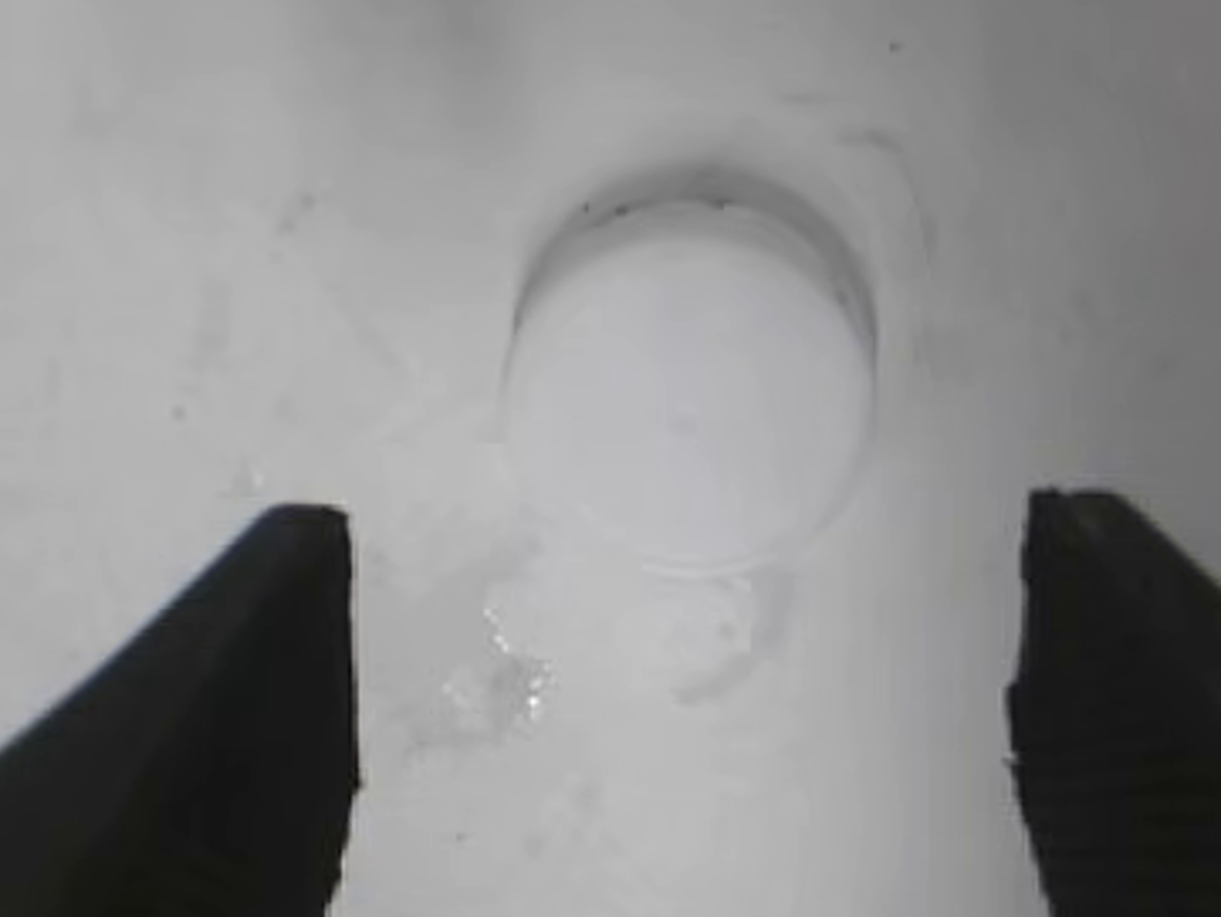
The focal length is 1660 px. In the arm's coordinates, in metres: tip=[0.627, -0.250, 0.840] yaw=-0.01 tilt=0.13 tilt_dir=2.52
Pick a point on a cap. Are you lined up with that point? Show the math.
Cap: pixel (691, 373)
Where the gripper would land: (734, 367)
Offset right in the picture ≈ -0.004 m
Offset up in the picture ≈ -0.001 m
Picture right, in the arm's axes = (cos(yaw), sin(yaw)) = (cos(-0.01), sin(-0.01)) = (1.000, -0.010)
Picture up, in the arm's axes = (-sin(yaw), cos(yaw)) = (0.010, 1.000)
Move = offset right · picture right + offset up · picture up = -0.004 · (1.000, -0.010) + (-0.001) · (0.010, 1.000) = (-0.004, -0.001) m
New position = tip + move = (0.627, -0.250) + (-0.004, -0.001) = (0.623, -0.251) m
Length of the move = √((-0.004)² + (-0.001)²) = 0.004 m
Lined up (within 0.02 m)? 0.004 < 0.02, so yes
